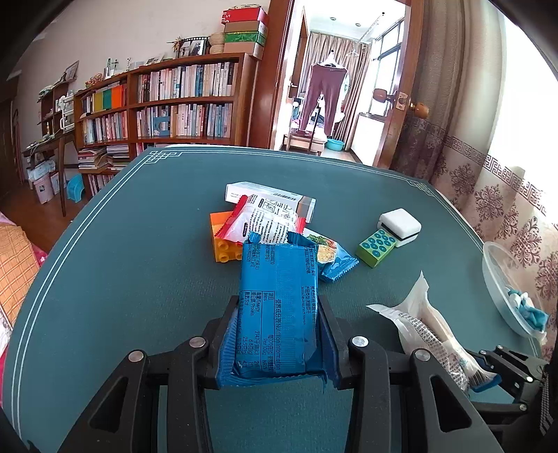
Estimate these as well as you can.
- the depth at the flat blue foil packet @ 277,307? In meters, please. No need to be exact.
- ~0.11 meters
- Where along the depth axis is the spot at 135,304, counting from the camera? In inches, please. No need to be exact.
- ~6 inches
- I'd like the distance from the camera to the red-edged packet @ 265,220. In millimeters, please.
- ~174 millimeters
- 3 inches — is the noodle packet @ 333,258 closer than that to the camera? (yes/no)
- no
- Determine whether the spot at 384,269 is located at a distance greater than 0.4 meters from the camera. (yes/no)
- no
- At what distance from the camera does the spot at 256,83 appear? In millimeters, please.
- ~1006 millimeters
